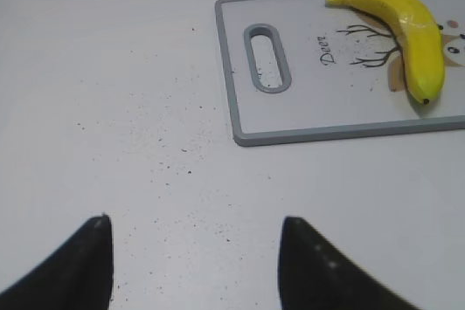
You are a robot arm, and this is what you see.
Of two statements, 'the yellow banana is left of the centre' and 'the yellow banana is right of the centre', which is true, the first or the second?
The second
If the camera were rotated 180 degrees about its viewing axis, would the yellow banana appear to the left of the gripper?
Yes
